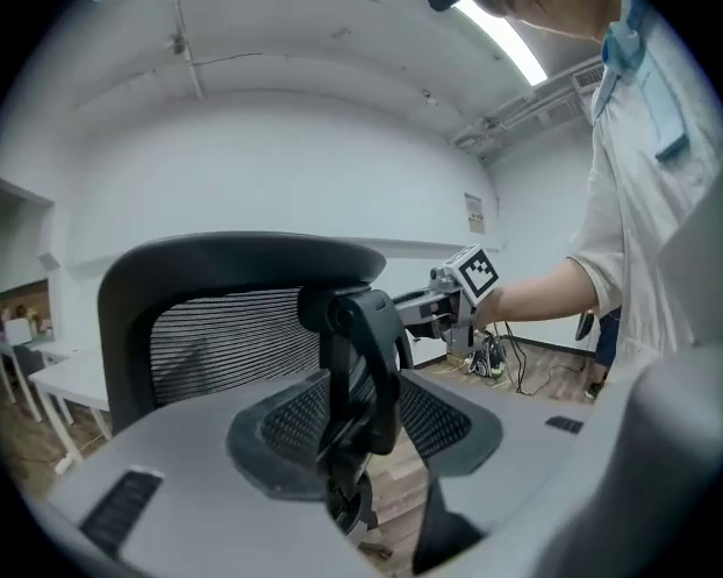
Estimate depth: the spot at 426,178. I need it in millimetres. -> That's 1700 mm.
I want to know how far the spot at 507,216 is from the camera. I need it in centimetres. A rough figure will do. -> Estimated at 207 cm.
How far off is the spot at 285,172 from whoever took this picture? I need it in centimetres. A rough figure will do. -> The camera is 120 cm from the spot at 285,172.
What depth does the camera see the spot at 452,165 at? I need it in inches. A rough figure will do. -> The depth is 73 in.
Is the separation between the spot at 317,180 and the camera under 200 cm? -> yes
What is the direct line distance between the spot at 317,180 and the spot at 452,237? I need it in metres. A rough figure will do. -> That's roughly 1.57 m.
